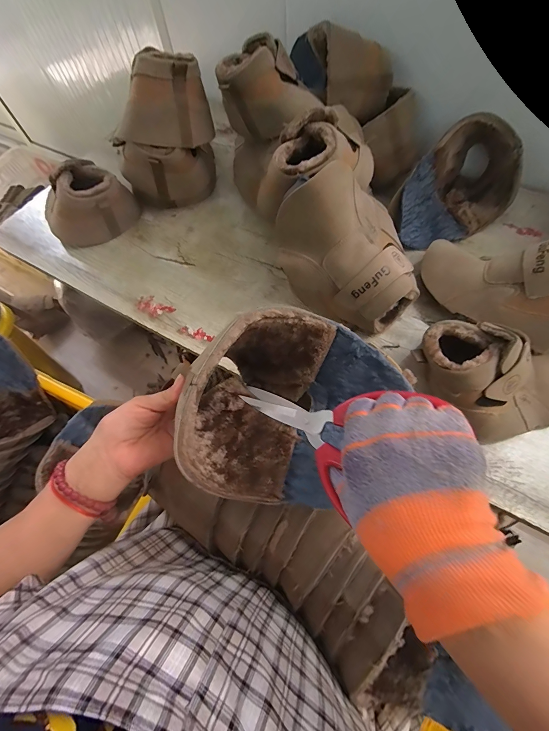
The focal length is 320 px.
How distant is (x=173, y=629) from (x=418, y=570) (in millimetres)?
164

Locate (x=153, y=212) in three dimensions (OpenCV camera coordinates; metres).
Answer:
(-0.247, -0.312, 0.651)

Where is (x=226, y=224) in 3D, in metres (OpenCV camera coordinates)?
(-0.096, -0.280, 0.632)

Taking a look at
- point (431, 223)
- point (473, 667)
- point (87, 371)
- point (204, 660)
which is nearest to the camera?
point (473, 667)

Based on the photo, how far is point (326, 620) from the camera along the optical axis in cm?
30.8

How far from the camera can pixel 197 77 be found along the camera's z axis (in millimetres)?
486

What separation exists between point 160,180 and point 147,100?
11.2cm

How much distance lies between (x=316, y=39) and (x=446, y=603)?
81.9 cm

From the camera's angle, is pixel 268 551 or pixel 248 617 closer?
pixel 248 617

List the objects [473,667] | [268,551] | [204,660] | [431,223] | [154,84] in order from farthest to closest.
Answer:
[431,223] > [154,84] > [268,551] > [204,660] > [473,667]

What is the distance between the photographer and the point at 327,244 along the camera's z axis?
41.6 centimetres

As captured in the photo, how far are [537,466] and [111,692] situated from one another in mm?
504

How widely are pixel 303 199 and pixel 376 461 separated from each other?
31.6 centimetres

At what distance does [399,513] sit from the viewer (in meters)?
0.175

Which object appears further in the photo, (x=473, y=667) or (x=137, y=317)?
(x=137, y=317)

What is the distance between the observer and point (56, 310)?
3.754 ft

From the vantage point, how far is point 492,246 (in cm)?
57.9

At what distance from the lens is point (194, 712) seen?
0.581 feet

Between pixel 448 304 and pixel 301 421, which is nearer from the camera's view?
pixel 301 421

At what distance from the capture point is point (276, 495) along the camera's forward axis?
26.8cm

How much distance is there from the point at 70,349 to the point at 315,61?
1.134 meters

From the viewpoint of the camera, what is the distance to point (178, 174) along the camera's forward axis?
0.569 m

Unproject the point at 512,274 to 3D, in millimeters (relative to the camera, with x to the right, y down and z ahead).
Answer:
(335, -128, 449)
